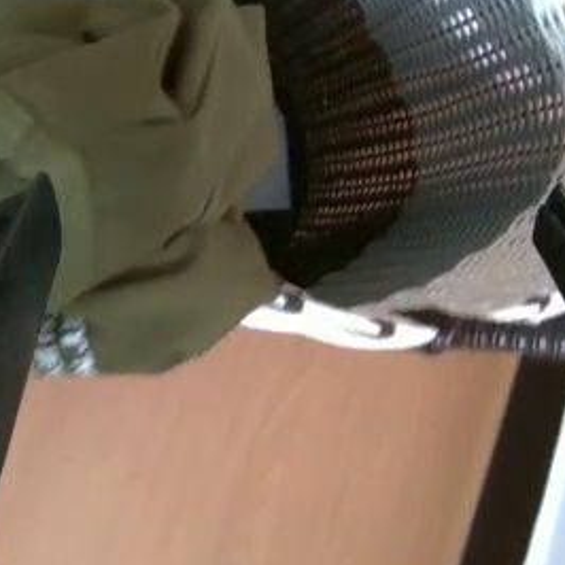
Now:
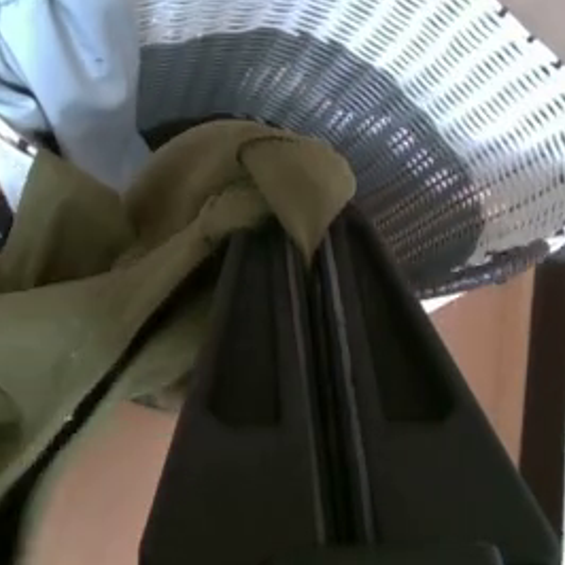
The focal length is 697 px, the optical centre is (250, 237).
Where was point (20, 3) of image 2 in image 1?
out of view
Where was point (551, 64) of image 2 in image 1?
out of view
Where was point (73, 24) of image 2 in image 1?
out of view
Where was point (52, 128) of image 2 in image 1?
out of view
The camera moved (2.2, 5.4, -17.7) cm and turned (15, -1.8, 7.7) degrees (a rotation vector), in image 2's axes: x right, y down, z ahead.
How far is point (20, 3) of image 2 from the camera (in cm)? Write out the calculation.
Same point in image 1: out of view, so can't triangulate
Estimated depth ~ 39.6 cm
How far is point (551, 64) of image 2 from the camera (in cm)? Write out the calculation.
Same point in image 1: out of view, so can't triangulate
Estimated depth ~ 62.6 cm
